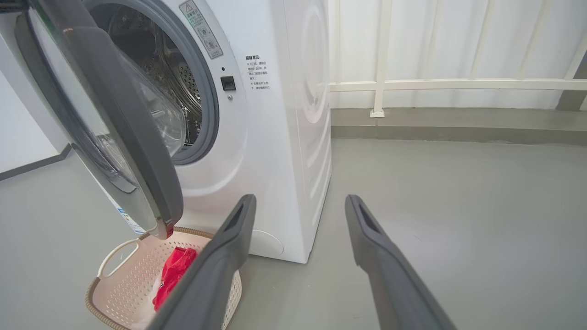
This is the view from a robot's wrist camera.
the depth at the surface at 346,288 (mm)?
546 millimeters
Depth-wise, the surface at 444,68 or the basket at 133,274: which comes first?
the basket at 133,274
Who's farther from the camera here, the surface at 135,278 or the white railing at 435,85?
the white railing at 435,85
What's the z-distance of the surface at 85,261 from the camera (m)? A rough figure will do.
0.72 meters
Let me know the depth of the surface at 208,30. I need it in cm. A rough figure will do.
32 centimeters
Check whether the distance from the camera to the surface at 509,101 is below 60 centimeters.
no
